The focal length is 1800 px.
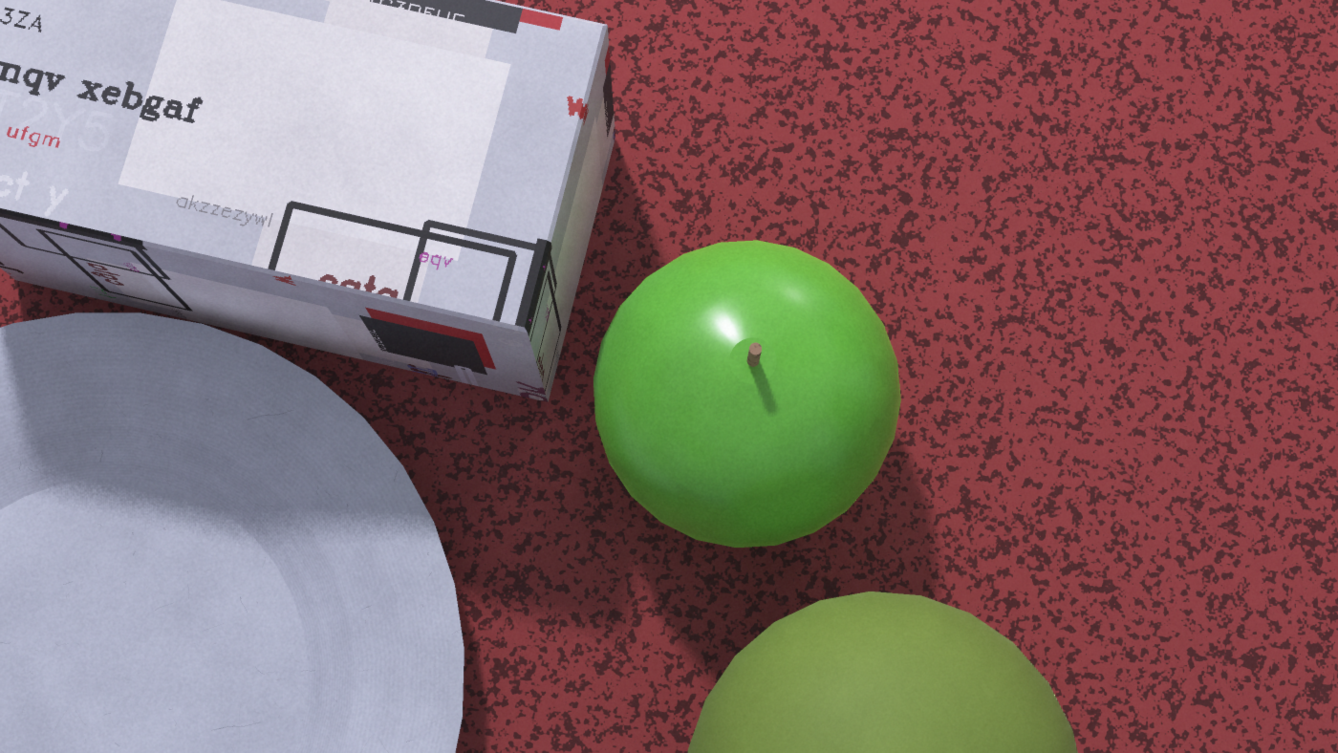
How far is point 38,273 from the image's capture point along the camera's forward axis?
1.368ft

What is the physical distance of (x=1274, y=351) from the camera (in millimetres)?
429

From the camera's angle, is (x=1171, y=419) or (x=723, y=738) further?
(x=1171, y=419)

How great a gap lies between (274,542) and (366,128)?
0.337 feet

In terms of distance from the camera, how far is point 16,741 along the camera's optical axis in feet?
1.323

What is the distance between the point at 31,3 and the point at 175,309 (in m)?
0.079

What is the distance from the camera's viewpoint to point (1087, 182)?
43.8cm

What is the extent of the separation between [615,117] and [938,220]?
8.3 centimetres

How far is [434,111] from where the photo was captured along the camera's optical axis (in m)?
0.370

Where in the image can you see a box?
(313, 170)

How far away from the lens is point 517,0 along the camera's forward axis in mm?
448

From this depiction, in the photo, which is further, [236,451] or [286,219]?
[236,451]

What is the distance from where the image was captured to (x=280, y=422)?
1.346 feet

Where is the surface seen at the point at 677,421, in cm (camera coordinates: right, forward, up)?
(0.2, 36.6, -0.9)

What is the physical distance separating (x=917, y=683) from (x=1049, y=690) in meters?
0.034

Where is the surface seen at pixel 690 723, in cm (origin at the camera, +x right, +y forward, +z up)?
(0.5, 40.8, -7.9)

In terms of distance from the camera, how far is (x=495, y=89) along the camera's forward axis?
1.218 feet

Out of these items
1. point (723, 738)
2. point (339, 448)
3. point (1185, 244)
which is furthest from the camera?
point (1185, 244)
